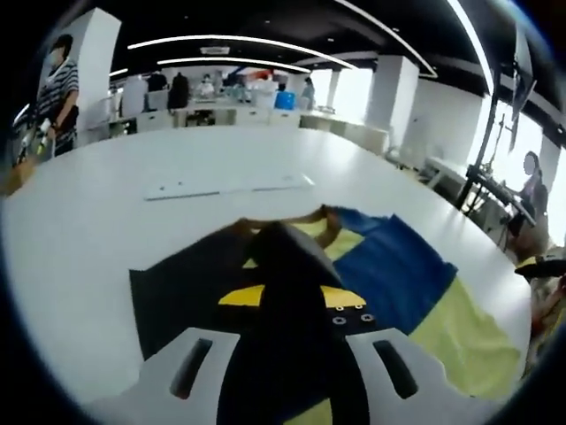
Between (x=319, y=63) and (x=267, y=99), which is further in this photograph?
(x=319, y=63)

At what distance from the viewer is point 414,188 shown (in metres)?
0.451

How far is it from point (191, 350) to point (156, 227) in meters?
0.193

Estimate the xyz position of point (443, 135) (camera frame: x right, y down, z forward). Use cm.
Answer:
(327.3, -157.6, 279.8)

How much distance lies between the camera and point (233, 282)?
0.470ft

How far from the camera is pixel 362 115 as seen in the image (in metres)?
4.045

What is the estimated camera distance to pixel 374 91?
10.482 ft

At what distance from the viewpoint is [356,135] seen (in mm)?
2631

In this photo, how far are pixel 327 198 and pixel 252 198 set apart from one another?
0.124m

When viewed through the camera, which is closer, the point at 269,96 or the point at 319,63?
the point at 269,96

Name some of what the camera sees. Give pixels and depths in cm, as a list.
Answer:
- pale flat strip [230, 187]: 29.2 cm

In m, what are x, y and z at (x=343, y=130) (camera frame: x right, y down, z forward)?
(0.766, -1.148, 2.498)

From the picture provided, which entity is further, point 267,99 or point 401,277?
point 267,99

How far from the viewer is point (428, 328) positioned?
0.121 meters

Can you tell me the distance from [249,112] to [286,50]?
13.931 ft

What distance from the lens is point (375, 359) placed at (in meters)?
0.045

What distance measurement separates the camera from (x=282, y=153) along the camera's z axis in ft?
1.570

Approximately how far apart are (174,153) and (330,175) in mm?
392
